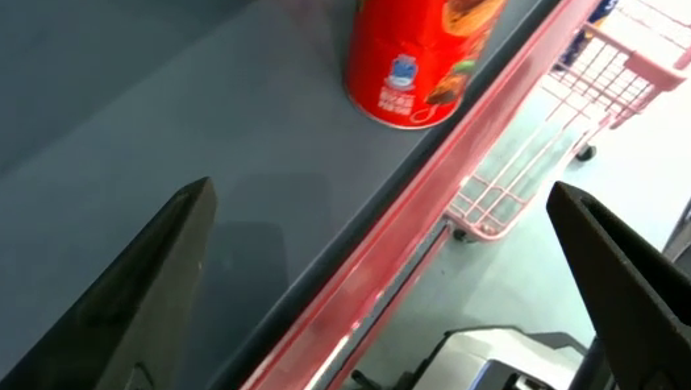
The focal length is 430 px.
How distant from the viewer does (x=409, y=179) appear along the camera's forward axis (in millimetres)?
216

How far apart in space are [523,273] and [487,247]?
0.124 meters

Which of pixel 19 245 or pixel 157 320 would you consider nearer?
pixel 157 320

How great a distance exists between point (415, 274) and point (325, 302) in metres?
0.959

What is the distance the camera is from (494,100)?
0.250 m

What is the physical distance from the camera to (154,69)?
0.769ft

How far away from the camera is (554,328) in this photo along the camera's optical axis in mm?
1165

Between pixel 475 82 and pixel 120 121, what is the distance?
190 millimetres

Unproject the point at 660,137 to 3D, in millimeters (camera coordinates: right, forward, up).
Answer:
(1086, 1476, 198)

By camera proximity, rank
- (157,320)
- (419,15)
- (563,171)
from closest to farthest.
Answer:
(157,320) → (419,15) → (563,171)

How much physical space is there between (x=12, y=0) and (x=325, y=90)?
0.610ft

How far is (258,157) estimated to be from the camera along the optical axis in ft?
0.697

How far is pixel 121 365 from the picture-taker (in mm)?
73

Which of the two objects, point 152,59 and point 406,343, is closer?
point 152,59

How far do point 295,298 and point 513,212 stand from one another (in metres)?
1.139

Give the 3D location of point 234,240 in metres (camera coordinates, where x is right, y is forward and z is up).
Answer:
(-0.049, 0.191, -0.020)

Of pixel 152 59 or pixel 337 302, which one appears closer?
pixel 337 302

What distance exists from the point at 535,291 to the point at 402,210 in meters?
1.146

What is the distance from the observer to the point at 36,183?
0.651ft

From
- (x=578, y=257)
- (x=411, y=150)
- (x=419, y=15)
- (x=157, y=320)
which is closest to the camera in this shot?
(x=157, y=320)

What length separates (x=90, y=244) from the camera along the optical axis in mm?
187

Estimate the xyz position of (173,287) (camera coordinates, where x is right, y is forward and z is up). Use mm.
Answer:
(-38, 95, -21)

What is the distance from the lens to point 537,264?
1233 mm
